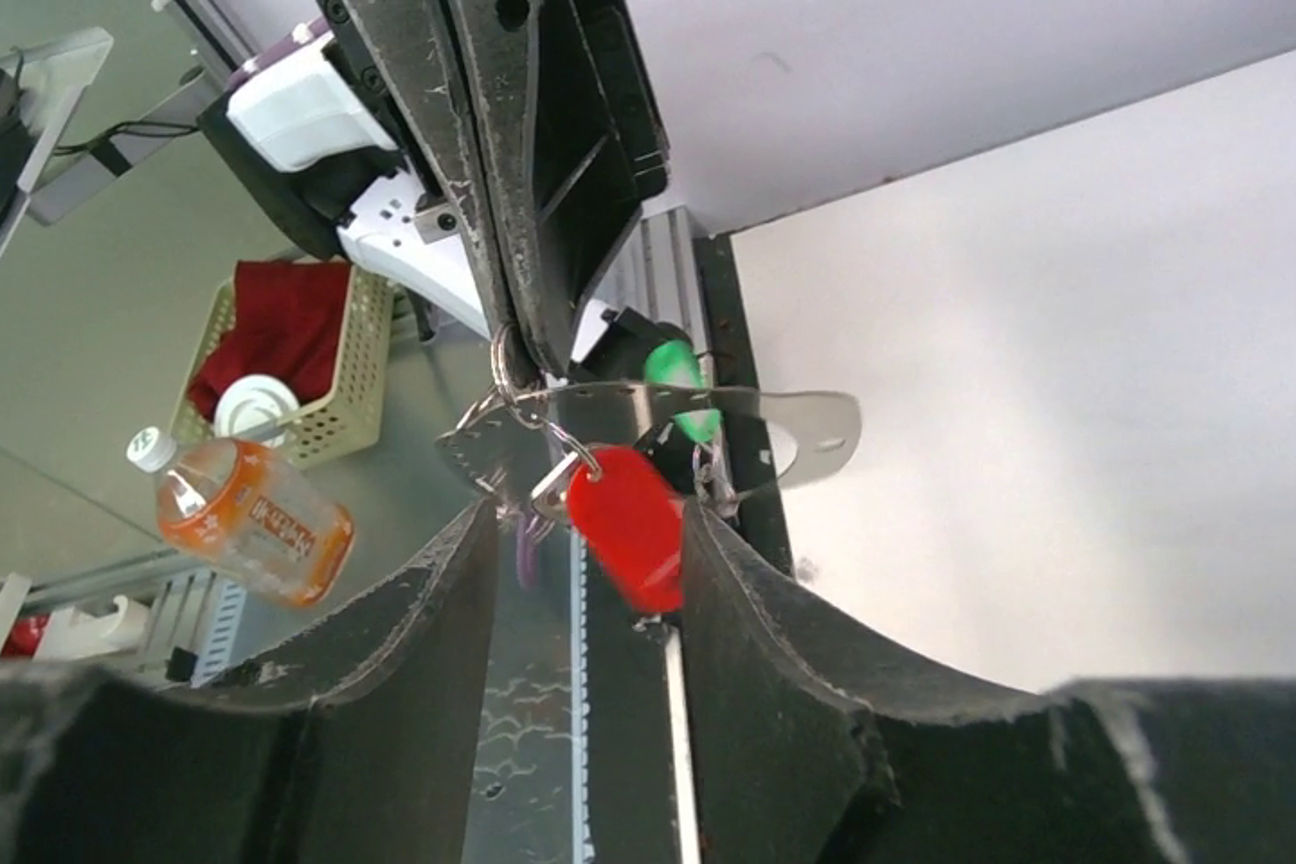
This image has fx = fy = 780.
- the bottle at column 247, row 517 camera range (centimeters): 59.5
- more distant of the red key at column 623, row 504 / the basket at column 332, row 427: basket
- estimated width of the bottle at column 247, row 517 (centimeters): 9.4
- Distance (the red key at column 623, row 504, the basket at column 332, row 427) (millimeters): 637
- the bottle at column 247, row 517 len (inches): 7.7
